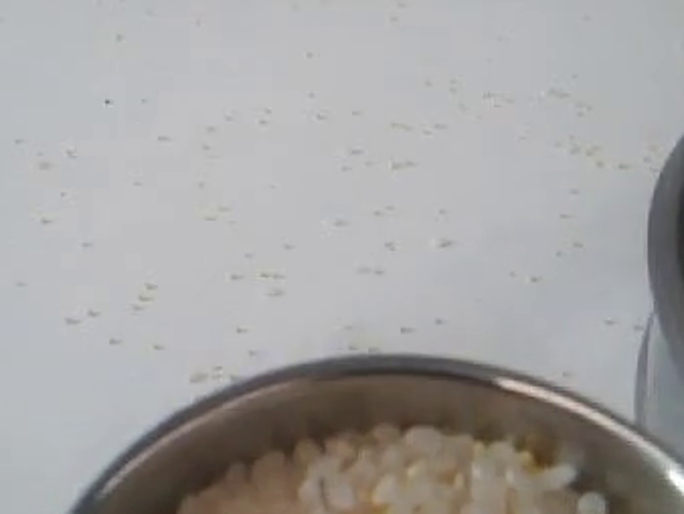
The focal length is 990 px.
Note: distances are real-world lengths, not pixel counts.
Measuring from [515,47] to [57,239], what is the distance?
18.2 centimetres

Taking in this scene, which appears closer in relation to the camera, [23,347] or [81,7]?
[23,347]

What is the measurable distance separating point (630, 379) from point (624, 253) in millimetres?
48

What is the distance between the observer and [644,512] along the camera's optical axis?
10.8 cm

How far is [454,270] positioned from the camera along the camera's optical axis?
0.25 m

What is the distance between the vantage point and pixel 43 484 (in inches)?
7.33

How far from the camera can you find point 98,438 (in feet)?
0.64

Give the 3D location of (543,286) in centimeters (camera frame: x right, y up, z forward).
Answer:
(4.9, -0.7, 24.4)

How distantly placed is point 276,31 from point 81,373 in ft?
0.59

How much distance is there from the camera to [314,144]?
0.29 metres

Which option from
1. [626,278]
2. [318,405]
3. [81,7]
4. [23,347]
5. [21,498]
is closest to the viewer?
[318,405]

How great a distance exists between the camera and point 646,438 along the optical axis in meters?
0.11

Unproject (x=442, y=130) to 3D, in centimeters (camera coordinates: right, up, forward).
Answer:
(3.0, 3.9, 30.3)

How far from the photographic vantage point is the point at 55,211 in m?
0.26

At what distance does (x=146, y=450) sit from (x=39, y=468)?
97 mm

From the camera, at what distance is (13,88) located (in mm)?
313

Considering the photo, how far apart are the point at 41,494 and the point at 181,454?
0.09 m

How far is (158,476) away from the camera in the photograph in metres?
0.10

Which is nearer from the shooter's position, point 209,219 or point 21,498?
point 21,498

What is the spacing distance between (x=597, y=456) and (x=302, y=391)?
0.03 m

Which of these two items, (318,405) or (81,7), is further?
(81,7)

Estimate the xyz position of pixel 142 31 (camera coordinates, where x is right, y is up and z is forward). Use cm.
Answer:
(-7.1, 8.0, 35.1)

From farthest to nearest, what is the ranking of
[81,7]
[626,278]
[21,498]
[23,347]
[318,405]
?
[81,7] → [626,278] → [23,347] → [21,498] → [318,405]
